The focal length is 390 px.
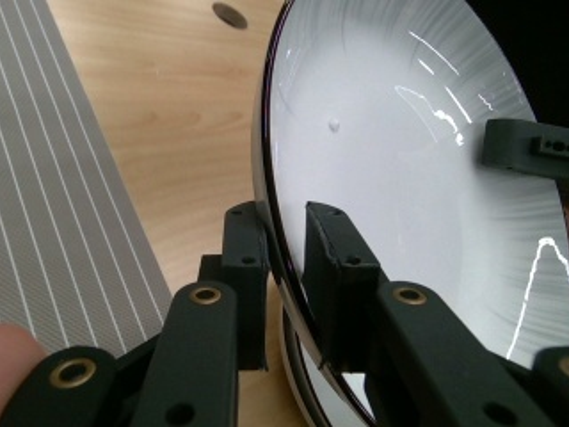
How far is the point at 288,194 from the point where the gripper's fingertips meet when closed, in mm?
23

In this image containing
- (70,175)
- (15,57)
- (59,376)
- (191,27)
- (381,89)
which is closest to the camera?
(59,376)

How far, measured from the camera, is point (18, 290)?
185 mm

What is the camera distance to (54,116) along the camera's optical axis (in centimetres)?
25.3

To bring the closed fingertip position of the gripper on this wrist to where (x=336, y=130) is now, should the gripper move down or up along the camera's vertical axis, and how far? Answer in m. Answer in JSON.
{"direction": "up", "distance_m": 0.042}

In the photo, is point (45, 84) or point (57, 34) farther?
point (57, 34)

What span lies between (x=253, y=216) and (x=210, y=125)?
0.262 metres

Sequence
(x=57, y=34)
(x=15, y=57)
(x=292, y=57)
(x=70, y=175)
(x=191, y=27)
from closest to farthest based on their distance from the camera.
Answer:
(x=292, y=57) → (x=70, y=175) → (x=15, y=57) → (x=57, y=34) → (x=191, y=27)

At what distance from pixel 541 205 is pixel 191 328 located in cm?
20.4

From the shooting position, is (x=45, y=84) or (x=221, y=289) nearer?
(x=221, y=289)

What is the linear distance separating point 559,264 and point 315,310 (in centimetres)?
16.8

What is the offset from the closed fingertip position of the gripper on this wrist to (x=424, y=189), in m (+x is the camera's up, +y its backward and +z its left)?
(0.019, -0.072, -0.065)

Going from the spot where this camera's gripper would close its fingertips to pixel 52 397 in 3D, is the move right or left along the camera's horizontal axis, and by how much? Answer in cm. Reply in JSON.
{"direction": "left", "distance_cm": 3.1}

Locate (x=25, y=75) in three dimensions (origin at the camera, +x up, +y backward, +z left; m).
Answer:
(0.098, -0.257, 0.184)

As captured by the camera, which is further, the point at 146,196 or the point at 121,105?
the point at 121,105

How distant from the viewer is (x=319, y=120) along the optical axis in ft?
0.519

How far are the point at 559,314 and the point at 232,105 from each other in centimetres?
29.8

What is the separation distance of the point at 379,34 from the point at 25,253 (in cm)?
21.2

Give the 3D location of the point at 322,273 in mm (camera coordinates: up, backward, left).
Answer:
(-13, -83, -8)

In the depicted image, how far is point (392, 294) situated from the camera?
0.234 feet

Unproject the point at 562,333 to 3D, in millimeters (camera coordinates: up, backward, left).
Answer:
(-54, -184, -124)

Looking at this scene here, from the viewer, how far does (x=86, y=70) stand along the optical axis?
292mm

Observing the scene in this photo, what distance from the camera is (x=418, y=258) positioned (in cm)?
17.3

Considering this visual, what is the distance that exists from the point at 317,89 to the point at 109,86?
21.2 centimetres

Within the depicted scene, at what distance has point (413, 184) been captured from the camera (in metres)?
0.183

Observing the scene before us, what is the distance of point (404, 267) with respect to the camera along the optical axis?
167 mm

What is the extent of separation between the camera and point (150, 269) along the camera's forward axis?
0.765 feet
